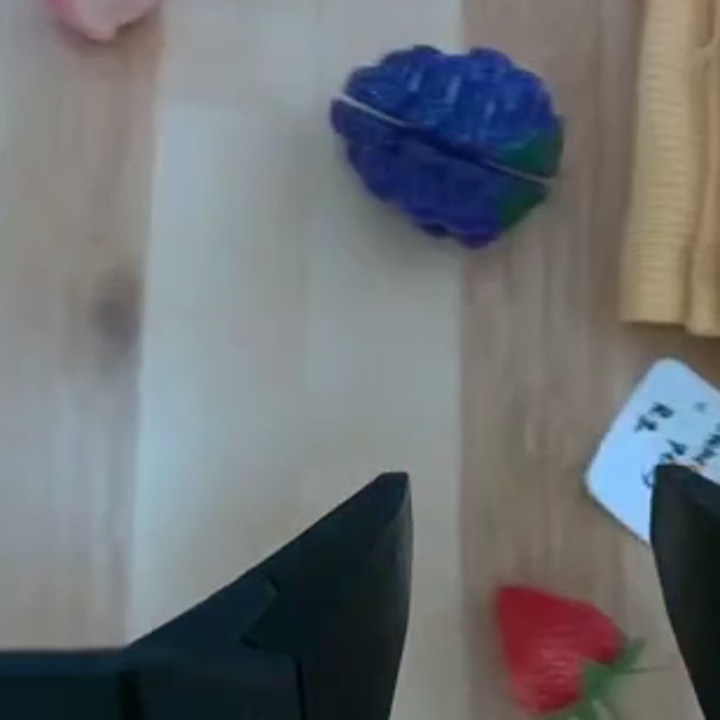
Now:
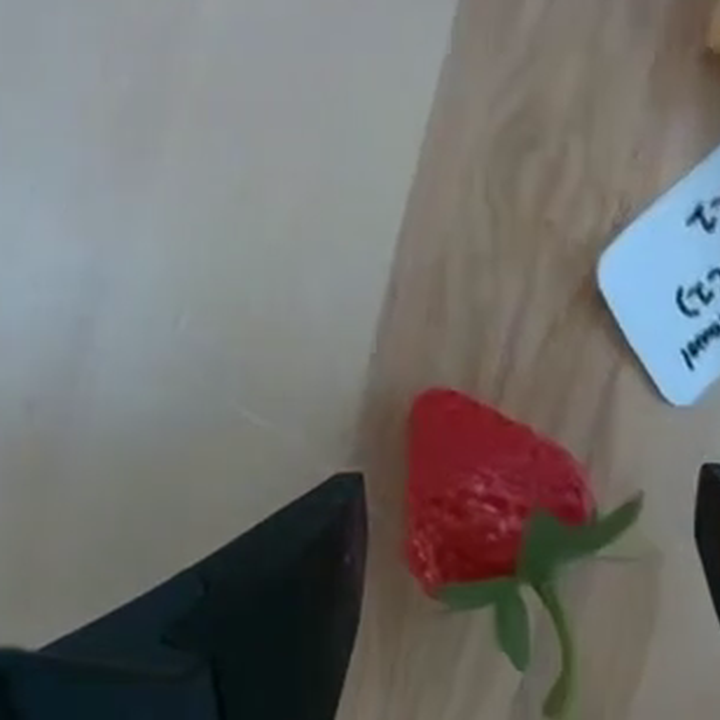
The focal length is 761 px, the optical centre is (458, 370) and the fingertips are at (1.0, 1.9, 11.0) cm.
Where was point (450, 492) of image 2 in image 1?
[534, 660]
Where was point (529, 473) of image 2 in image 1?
[578, 635]
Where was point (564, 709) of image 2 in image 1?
out of view
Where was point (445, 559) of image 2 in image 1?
[540, 699]
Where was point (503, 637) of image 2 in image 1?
out of view
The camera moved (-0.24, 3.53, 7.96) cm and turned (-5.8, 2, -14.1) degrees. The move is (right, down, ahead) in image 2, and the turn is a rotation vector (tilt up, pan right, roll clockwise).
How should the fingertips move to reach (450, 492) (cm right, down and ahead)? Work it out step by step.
Same point in image 1: (534, 660)
Lens distortion: small
Corrected for the turn = (534, 660) rotated by (5.8, -2, 14.1) degrees = (444, 581)
Parallax in y = 581 - 492 = 89 px
Pixels from centre = 581 - 370 = 211 px
Depth = (focal length · move down - pixels from centre · move ahead) / parallax = (761 · 3.53 - 211 · 7.96) / 89 = (2686.33 - 1679.56) / 89 = 1006.77 / 89 = 11.3 cm
Right of the camera = (x - centre x) · depth / focal length = (450 - 458) · 11.3 / 761 = -0.1 cm
Down from the camera = (y - centre y) · depth / focal length = (492 - 370) · 11.3 / 761 = 1.8 cm
Offset = (right, down, depth) - fingertips = (-0.1, 1.8, 11.3) - (1.0, 1.9, 11.0) = (-1.1, -0.1, 0.3) cm
Between the fingers? yes
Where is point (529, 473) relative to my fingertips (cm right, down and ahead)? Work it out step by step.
Same point in image 1: (578, 635)
Lens distortion: small
Corrected for the turn = (578, 635) rotated by (5.8, -2, 14.1) degrees = (491, 568)
Parallax in y = 568 - 473 = 95 px
Pixels from centre = 568 - 370 = 198 px
Depth = (focal length · move down - pixels from centre · move ahead) / parallax = (761 · 3.53 - 198 · 7.96) / 95 = (2686.33 - 1576.08) / 95 = 1110.25 / 95 = 11.7 cm
Right of the camera = (x - centre x) · depth / focal length = (529 - 458) · 11.7 / 761 = 1.1 cm
Down from the camera = (y - centre y) · depth / focal length = (473 - 370) · 11.7 / 761 = 1.6 cm
Offset = (right, down, depth) - fingertips = (1.1, 1.6, 11.7) - (1.0, 1.9, 11.0) = (0.1, -0.3, 0.7) cm
Between the fingers? maybe
